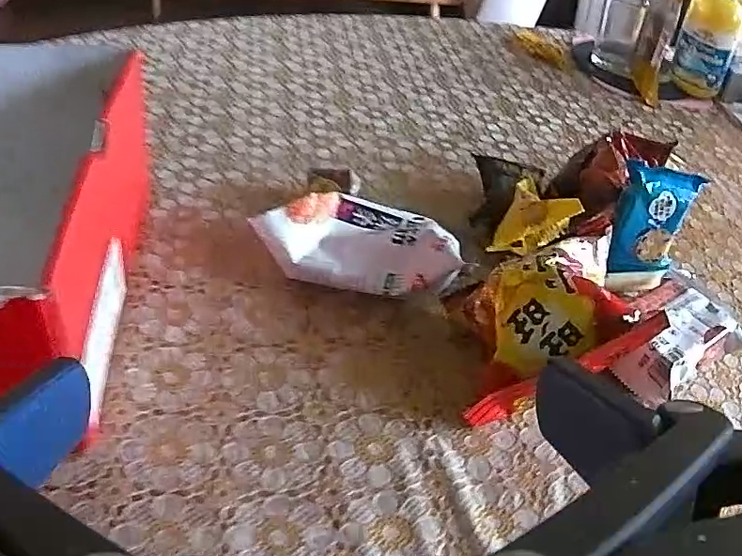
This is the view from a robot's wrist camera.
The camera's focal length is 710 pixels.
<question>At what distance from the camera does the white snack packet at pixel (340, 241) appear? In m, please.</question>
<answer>0.395 meters</answer>
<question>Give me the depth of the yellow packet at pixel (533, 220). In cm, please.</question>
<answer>40.3 centimeters</answer>
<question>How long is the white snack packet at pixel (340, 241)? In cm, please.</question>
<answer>12.1 centimeters</answer>
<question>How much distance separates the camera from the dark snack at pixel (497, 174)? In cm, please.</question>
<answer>45.8 centimeters</answer>
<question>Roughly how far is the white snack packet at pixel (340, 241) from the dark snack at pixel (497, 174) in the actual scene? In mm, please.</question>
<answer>131 millimeters</answer>
